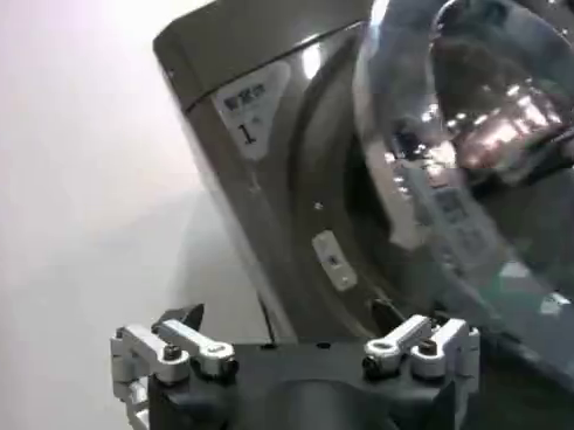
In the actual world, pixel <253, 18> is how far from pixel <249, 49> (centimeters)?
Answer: 5.4 cm
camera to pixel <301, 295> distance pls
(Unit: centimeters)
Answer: 53.5 cm
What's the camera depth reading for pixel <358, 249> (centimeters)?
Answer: 53.6 cm
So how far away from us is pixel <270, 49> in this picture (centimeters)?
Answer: 58.4 cm
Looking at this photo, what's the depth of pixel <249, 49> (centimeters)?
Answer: 58.3 cm
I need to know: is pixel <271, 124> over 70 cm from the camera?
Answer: No
